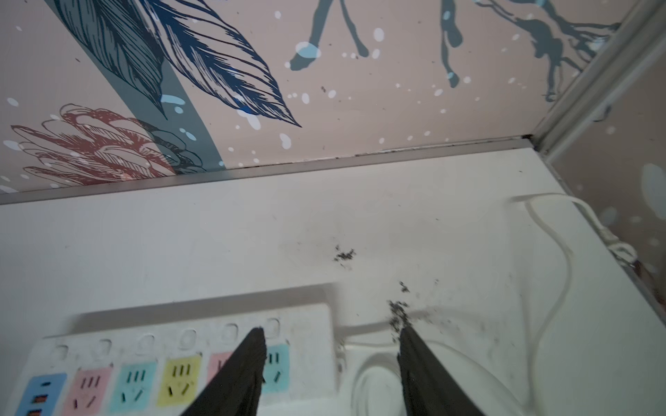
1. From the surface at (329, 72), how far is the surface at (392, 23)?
Going straight from the surface at (329, 72) to the surface at (392, 23) covers 89 mm.
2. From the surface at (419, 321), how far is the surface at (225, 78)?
Going straight from the surface at (419, 321) to the surface at (225, 78) covers 366 mm.
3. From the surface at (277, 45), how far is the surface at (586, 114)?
Going straight from the surface at (277, 45) to the surface at (586, 114) covers 462 mm.
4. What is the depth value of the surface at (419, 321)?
Measured from the camera, the surface at (419, 321) is 262 mm away.
